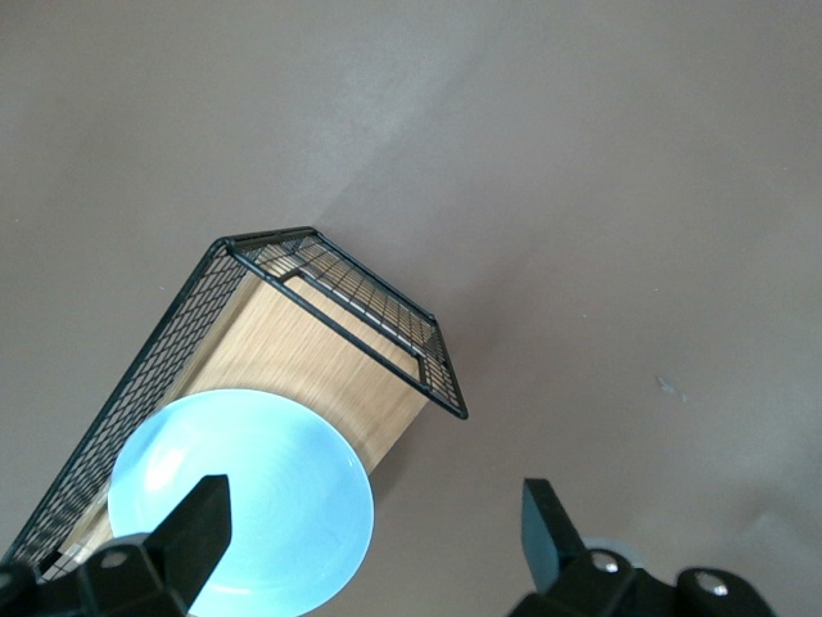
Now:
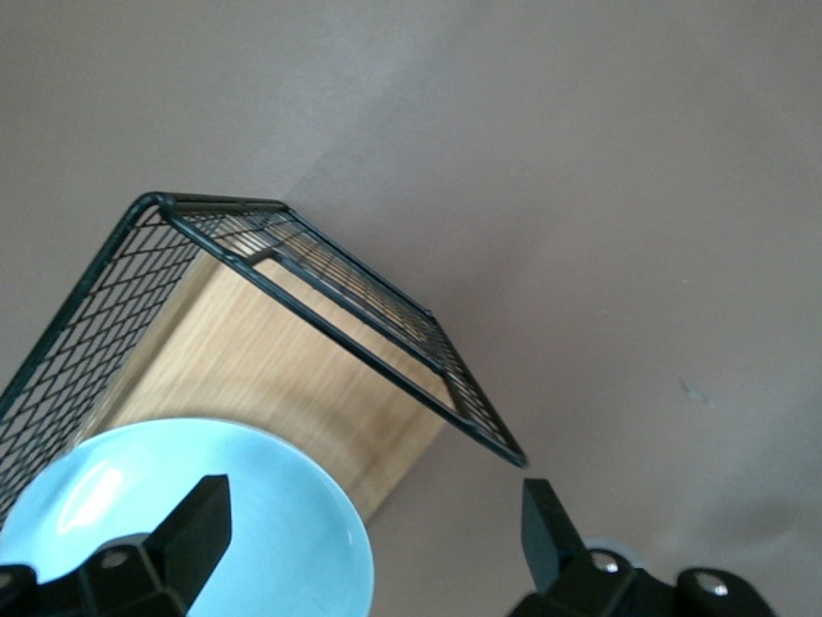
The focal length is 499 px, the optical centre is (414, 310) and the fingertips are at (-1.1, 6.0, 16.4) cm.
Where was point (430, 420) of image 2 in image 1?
[418, 397]
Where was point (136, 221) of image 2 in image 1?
[213, 255]
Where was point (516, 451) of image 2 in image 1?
[462, 412]
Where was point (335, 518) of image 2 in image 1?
[346, 470]
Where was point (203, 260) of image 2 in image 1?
[251, 277]
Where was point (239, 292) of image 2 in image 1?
[276, 299]
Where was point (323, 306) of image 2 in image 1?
[335, 311]
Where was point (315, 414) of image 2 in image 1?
[331, 390]
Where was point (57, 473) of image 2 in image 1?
[149, 427]
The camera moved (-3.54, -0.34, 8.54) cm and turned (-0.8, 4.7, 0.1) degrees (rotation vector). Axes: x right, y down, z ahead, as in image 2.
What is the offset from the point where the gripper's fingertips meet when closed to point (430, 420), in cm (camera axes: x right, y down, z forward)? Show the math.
Match in image 1: (418, 397)
Lens distortion: small
With the camera's turn undone = (418, 397) rotated by (0.8, -4.7, -0.1) degrees = (377, 390)
Shift in x = 377 - 430 = -53 px
Pixels from centre = 377 - 414 = -37 px
Depth = (focal length · move right - pixels from centre · move ahead) / shift = (499 · (-3.54) - (-37) · 8.54) / (-53) = (-1766.46 - (-315.98)) / (-53) = -1450.48 / (-53) = 27.4 cm
Right of the camera = (x - centre x) · depth / focal length = (430 - 414) · 27.4 / 499 = 0.9 cm
Down from the camera = (y - centre y) · depth / focal length = (420 - 310) · 27.4 / 499 = 6.0 cm
From the fingertips = (right, down, depth) - fingertips = (0.9, 6.0, 27.4) - (-1.1, 6.0, 16.4) = (2.0, 0.0, 11.0) cm
Would closing now pinch that exact spot? no
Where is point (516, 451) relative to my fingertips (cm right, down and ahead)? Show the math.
Match in image 1: (462, 412)
Lens distortion: small
With the camera's turn undone = (462, 412) rotated by (0.8, -4.7, -0.1) degrees = (421, 404)
Shift in x = 421 - 516 = -95 px
Pixels from centre = 421 - 414 = 7 px
Depth = (focal length · move right - pixels from centre · move ahead) / shift = (499 · (-3.54) - 7 · 8.54) / (-95) = (-1766.46 - 59.78) / (-95) = -1826.24 / (-95) = 19.2 cm
Right of the camera = (x - centre x) · depth / focal length = (516 - 414) · 19.2 / 499 = 3.9 cm
Down from the camera = (y - centre y) · depth / focal length = (451 - 310) · 19.2 / 499 = 5.4 cm
From the fingertips = (right, down, depth) - fingertips = (3.9, 5.4, 19.2) - (-1.1, 6.0, 16.4) = (5.0, -0.6, 2.8) cm
Would closing now pinch that exact spot? no
